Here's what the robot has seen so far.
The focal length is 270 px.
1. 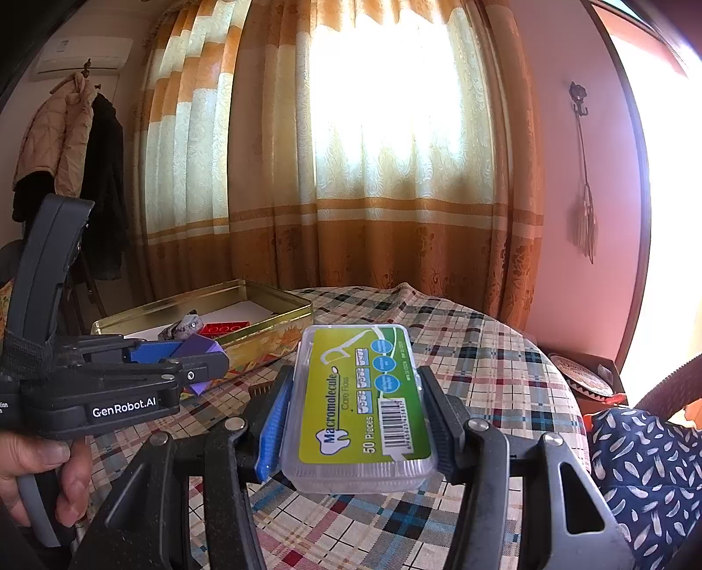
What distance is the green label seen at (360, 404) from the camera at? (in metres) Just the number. 0.091
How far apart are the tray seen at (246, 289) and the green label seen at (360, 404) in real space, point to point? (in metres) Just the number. 0.405
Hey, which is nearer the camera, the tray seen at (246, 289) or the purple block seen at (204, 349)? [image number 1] purple block
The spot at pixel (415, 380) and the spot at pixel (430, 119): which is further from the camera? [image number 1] spot at pixel (430, 119)
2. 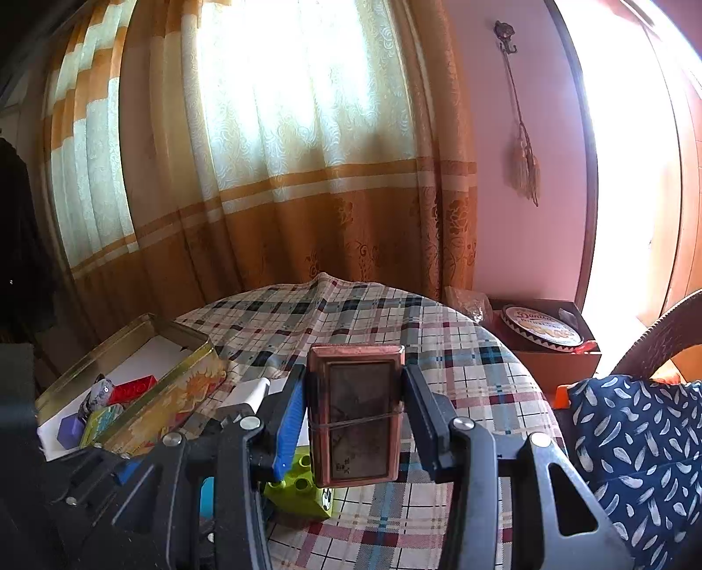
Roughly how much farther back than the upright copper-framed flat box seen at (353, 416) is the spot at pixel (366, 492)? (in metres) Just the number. 0.033
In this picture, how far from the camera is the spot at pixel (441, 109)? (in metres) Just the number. 0.425
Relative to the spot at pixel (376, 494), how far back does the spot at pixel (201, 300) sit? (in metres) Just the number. 0.620
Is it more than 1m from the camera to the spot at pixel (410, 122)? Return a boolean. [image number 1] False
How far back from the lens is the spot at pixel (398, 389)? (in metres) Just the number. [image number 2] 0.111
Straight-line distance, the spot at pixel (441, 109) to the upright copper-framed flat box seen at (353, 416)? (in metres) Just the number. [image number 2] 0.572
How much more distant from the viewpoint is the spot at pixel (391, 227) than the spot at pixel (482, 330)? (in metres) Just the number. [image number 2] 0.370
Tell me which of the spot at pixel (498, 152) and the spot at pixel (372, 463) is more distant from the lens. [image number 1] spot at pixel (498, 152)
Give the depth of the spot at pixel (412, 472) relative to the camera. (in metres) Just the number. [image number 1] 0.069
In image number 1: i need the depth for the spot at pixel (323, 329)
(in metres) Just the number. 0.126
